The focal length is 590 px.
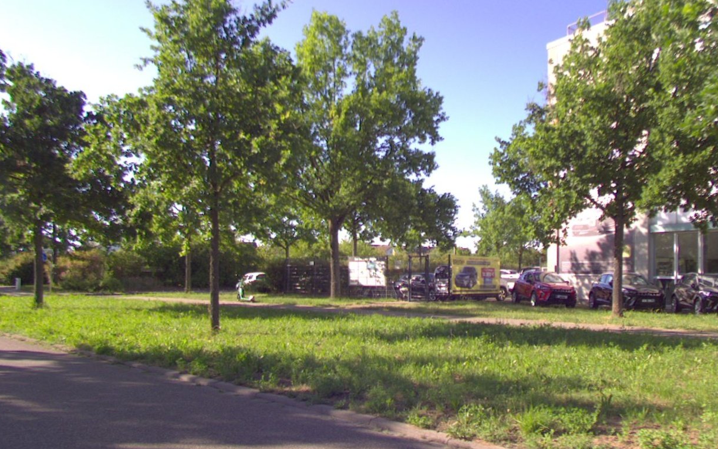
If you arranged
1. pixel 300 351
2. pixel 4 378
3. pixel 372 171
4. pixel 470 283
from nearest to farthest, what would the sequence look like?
pixel 4 378
pixel 300 351
pixel 470 283
pixel 372 171

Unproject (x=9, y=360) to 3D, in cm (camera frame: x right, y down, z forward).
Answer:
(-653, 249, 1124)

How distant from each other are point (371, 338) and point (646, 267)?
17609 mm

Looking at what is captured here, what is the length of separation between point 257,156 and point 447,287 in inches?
704

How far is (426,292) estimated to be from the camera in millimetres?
26027

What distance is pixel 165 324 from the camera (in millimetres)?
18084

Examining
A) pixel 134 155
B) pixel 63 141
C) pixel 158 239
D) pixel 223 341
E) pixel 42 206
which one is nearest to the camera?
pixel 223 341

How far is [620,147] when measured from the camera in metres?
16.4

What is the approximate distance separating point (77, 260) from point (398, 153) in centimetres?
3363

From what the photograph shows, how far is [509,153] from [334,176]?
6.92 metres

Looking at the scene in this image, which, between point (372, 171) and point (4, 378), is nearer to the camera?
point (4, 378)

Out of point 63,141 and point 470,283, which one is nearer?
point 63,141

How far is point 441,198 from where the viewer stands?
2388 centimetres

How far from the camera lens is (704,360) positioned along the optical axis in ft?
29.3

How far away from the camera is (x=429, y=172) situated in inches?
1015

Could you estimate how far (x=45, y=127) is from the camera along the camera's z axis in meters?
21.2

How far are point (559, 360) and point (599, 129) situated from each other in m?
8.13

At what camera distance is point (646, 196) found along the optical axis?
1628 centimetres

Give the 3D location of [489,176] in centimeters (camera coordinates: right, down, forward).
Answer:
(428, -149, 1893)

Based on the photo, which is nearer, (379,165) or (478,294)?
(379,165)

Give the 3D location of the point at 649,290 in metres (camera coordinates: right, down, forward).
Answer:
(11.14, 2.44, 21.79)

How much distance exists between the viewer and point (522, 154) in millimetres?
20315

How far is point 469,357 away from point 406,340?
2.41 meters
